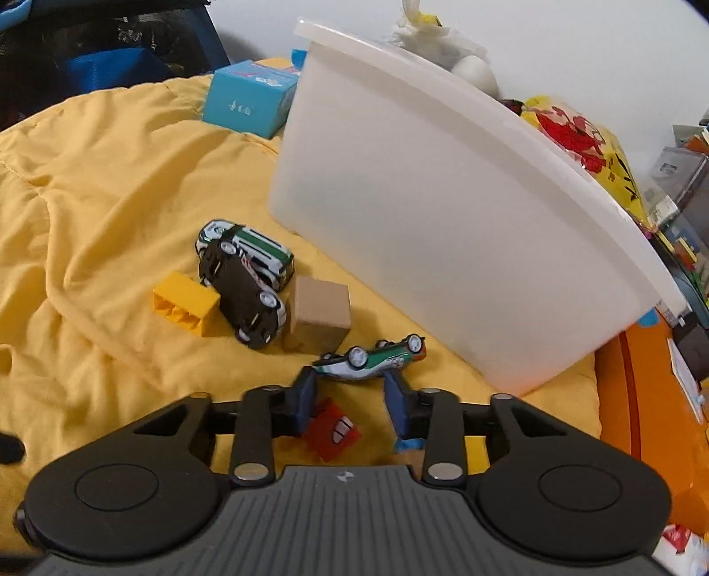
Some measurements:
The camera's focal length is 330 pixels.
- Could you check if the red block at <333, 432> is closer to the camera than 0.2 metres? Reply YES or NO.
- YES
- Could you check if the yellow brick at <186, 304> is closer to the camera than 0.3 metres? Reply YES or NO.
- YES
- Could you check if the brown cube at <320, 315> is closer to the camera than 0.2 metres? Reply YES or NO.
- YES
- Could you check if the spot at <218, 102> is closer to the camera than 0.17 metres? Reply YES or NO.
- NO
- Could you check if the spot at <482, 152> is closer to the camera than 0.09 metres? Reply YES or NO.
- NO
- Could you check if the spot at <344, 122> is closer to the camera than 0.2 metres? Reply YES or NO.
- YES
